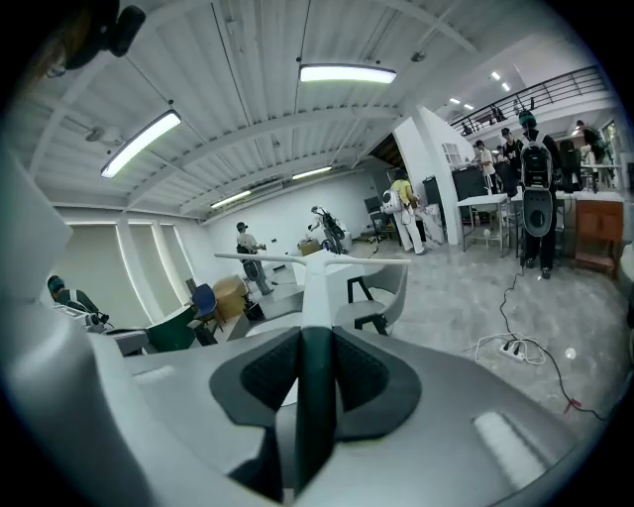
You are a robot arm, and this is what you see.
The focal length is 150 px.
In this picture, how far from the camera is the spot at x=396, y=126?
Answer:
248.9 cm
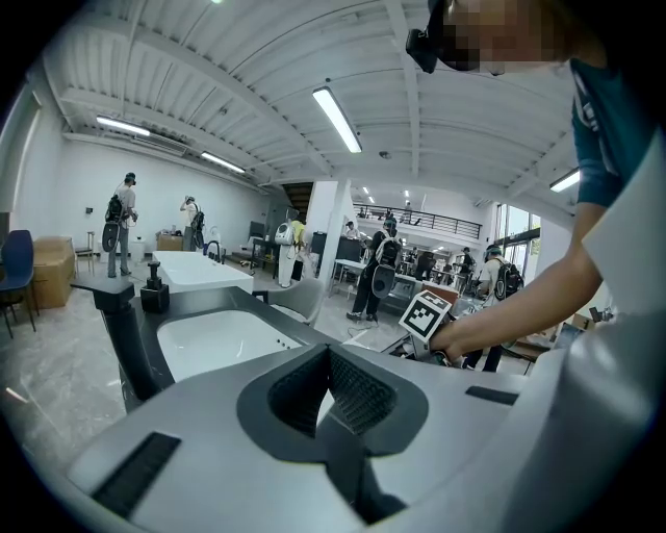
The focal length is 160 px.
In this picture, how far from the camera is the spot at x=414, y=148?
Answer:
186.7 cm
